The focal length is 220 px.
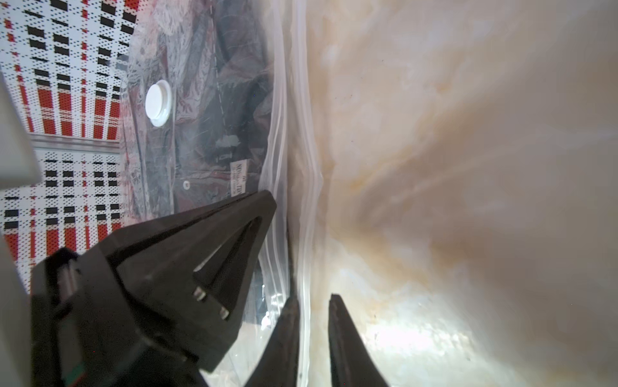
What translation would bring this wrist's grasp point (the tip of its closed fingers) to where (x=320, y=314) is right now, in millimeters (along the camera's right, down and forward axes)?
(7, 39, 73)

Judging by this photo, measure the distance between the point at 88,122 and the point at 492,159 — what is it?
0.982 meters

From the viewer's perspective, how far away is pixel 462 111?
0.108m

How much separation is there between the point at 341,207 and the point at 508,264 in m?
0.090

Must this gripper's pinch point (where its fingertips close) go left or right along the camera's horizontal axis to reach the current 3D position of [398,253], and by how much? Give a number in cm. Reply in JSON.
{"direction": "right", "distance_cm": 5.2}

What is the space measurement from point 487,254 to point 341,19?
6.24 inches

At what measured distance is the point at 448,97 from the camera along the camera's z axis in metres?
0.112

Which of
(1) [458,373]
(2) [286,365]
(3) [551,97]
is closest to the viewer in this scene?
(2) [286,365]

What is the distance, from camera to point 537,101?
9.1 cm

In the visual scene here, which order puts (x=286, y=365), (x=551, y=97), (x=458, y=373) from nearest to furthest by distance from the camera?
(x=286, y=365) → (x=551, y=97) → (x=458, y=373)

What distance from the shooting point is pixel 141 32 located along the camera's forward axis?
0.438 metres

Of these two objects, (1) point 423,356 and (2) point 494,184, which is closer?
(2) point 494,184

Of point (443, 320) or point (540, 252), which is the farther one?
point (443, 320)

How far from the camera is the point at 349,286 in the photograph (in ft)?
0.498

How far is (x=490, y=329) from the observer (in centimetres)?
10.2

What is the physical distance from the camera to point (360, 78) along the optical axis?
0.142m

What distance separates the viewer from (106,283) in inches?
3.71

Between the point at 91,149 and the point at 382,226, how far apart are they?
1.010m

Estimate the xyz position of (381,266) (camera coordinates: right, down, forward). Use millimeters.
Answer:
(45, 44, 137)

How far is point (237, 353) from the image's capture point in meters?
0.230

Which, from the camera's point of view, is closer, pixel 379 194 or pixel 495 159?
pixel 495 159

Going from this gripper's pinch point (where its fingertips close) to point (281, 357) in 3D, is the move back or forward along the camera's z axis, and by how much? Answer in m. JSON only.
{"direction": "back", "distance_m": 0.029}

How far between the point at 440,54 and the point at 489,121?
0.042 metres

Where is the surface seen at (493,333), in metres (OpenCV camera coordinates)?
(0.086, 0.062, 0.101)

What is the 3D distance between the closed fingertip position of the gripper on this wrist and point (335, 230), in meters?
0.070

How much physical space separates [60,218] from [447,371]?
970 millimetres

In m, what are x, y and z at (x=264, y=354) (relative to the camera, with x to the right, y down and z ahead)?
(-0.014, 0.046, 0.066)
